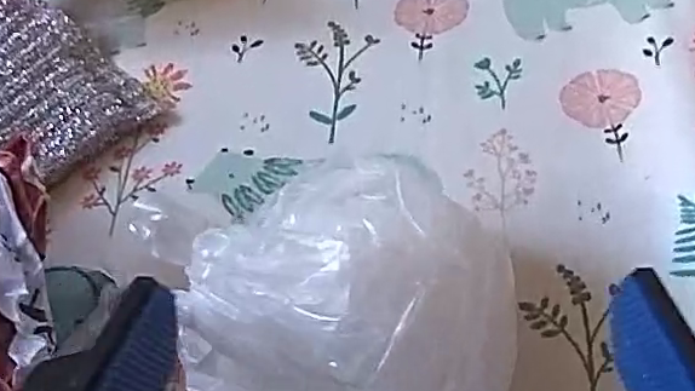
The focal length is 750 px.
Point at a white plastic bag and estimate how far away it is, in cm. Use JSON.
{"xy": [346, 318], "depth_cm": 11.6}
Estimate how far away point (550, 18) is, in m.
0.22
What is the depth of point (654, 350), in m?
0.10
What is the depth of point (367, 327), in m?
0.12
